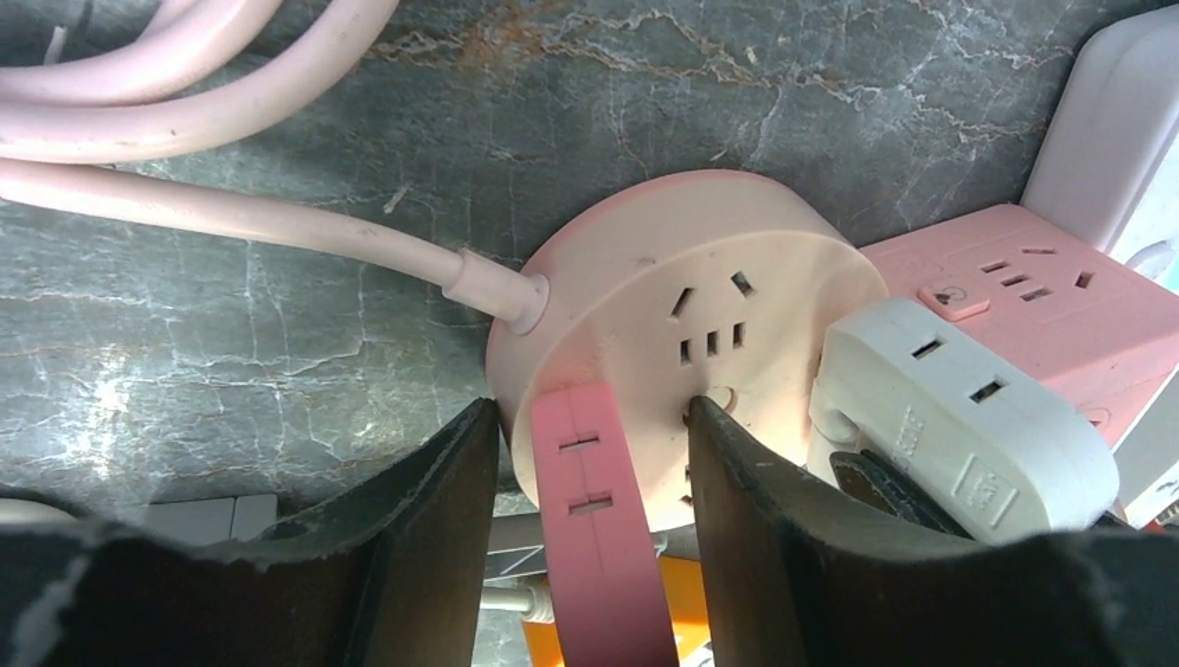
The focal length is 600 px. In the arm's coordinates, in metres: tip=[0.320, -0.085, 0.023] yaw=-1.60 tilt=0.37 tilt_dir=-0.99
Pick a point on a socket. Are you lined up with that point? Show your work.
Socket: pixel (701, 271)
Spot straight below the gripper: (570, 363)
Error right in the picture ≈ 0.019 m
Error up in the picture ≈ 0.046 m
Picture right, in the arm's axes = (cos(yaw), sin(yaw)) = (cos(-1.60), sin(-1.60)) = (-0.029, -1.000)
Picture up, in the arm's axes = (-sin(yaw), cos(yaw)) = (1.000, -0.029)
Move = error right * picture right + error up * picture up = 0.019 * (-0.029, -1.000) + 0.046 * (1.000, -0.029) = (0.045, -0.020) m
Target = tip + move = (0.320, -0.085) + (0.045, -0.020) = (0.365, -0.105) m
Length of the move = sqrt(0.045^2 + (-0.020)^2) = 0.049 m
Lined up (within 0.02 m)? 0.049 >= 0.02, so no
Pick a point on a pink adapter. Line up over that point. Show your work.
Pink adapter: pixel (1074, 318)
Spot straight below the gripper: (570, 363)
Error right in the picture ≈ 0.110 m
Error up in the picture ≈ 0.024 m
Picture right, in the arm's axes = (cos(yaw), sin(yaw)) = (cos(-1.60), sin(-1.60)) = (-0.029, -1.000)
Picture up, in the arm's axes = (-sin(yaw), cos(yaw)) = (1.000, -0.029)
Move = error right * picture right + error up * picture up = 0.110 * (-0.029, -1.000) + 0.024 * (1.000, -0.029) = (0.021, -0.111) m
Target = tip + move = (0.320, -0.085) + (0.021, -0.111) = (0.341, -0.196) m
Length of the move = sqrt(0.021^2 + (-0.111)^2) = 0.113 m
Already lined up (within 0.02 m)? 0.113 >= 0.02, so no
